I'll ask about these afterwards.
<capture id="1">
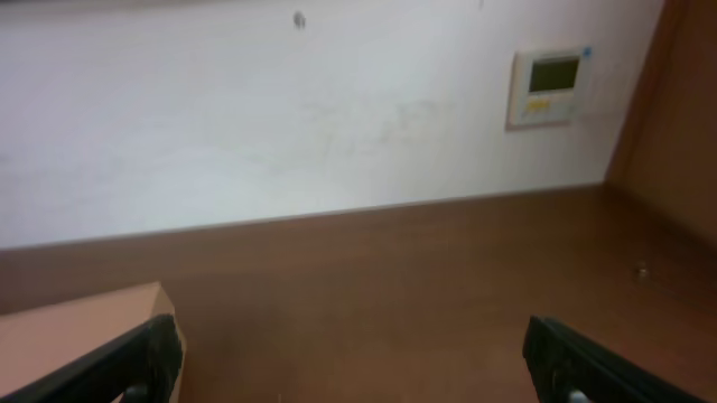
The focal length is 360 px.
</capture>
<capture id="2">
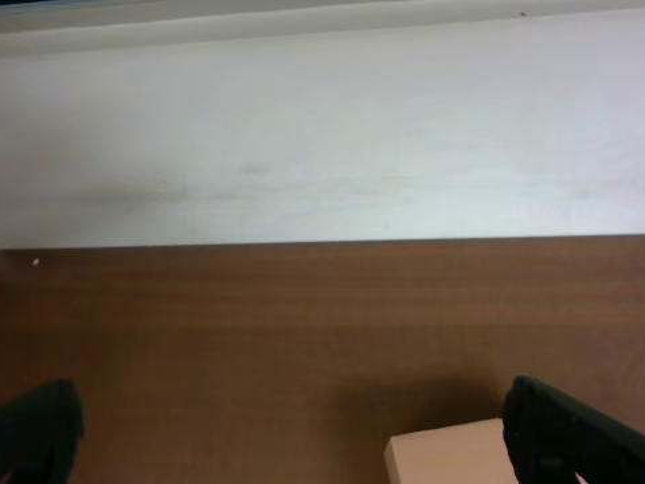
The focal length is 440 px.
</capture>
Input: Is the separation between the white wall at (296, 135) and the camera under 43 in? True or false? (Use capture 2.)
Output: True.
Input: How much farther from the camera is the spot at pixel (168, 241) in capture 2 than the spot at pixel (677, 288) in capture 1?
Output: 10.5 in.
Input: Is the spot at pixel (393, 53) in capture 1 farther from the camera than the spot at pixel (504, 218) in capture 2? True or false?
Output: False.
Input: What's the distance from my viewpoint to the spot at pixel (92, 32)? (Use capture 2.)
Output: 16.7 in.
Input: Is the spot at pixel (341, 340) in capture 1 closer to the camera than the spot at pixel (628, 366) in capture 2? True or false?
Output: True.
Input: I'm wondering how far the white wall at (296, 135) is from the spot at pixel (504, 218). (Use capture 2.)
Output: 13.7 in.
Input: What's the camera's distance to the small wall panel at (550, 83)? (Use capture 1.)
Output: 24.4 in.
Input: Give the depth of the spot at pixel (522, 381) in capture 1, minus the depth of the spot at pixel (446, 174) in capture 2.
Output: -8.8 in.
